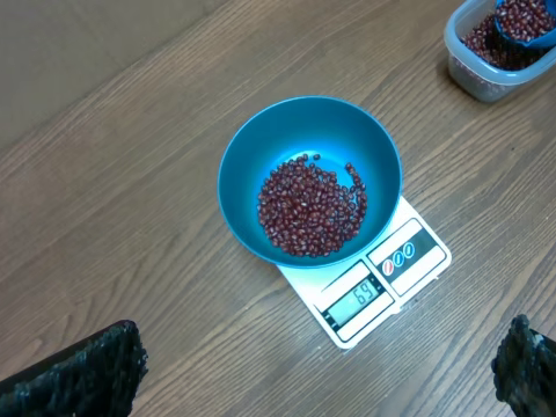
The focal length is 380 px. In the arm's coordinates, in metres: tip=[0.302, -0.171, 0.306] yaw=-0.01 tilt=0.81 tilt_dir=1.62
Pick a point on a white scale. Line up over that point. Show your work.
White scale: pixel (355, 291)
Where the gripper would land: (342, 346)
Offset right in the picture ~ 0.012 m
Offset up in the picture ~ 0.053 m
Picture right, in the arm's axes = (cos(yaw), sin(yaw)) = (cos(-0.01), sin(-0.01)) = (1.000, -0.010)
Picture up, in the arm's axes = (-sin(yaw), cos(yaw)) = (0.010, 1.000)
Move = offset right * picture right + offset up * picture up = 0.012 * (1.000, -0.010) + 0.053 * (0.010, 1.000) = (0.013, 0.053) m
New position = tip + move = (0.302, -0.171) + (0.013, 0.053) = (0.315, -0.118) m
Length of the move = sqrt(0.013**2 + 0.053**2) = 0.055 m
Lined up already (within 0.02 m)? 0.055 >= 0.02, so no
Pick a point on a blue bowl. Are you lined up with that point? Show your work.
Blue bowl: pixel (308, 125)
Where the gripper would land: (342, 346)
Offset right in the picture ~ -0.034 m
Offset up in the picture ~ 0.217 m
Picture right, in the arm's axes = (cos(yaw), sin(yaw)) = (cos(-0.01), sin(-0.01)) = (1.000, -0.010)
Picture up, in the arm's axes = (-sin(yaw), cos(yaw)) = (0.010, 1.000)
Move = offset right * picture right + offset up * picture up = -0.034 * (1.000, -0.010) + 0.217 * (0.010, 1.000) = (-0.032, 0.217) m
New position = tip + move = (0.302, -0.171) + (-0.032, 0.217) = (0.270, 0.046) m
Length of the move = sqrt((-0.032)**2 + 0.217**2) = 0.219 m
Lined up (within 0.02 m)? 0.219 >= 0.02, so no
